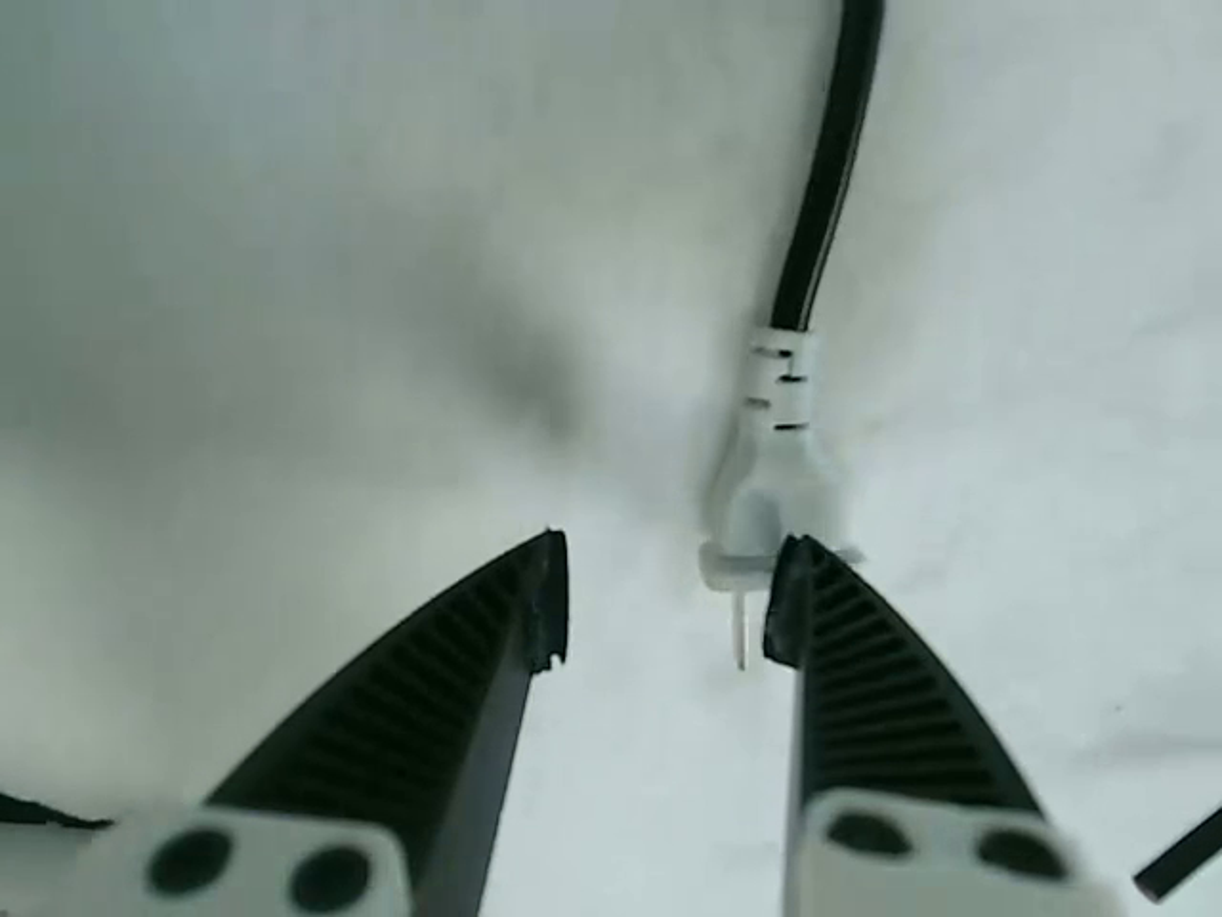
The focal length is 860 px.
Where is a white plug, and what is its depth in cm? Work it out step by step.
Location: (774, 491)
Opposite edges: (710, 506), (839, 481)
Apparent span = sqrt((839 - 710)^2 + (506 - 481)^2) = 131 px
Real span: about 2.1 cm
Depth = focal length * real span / apparent span = 860 * 2.1 / 131 = 13.8 cm
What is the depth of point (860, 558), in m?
0.15
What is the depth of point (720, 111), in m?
0.12
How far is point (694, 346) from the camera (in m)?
0.13
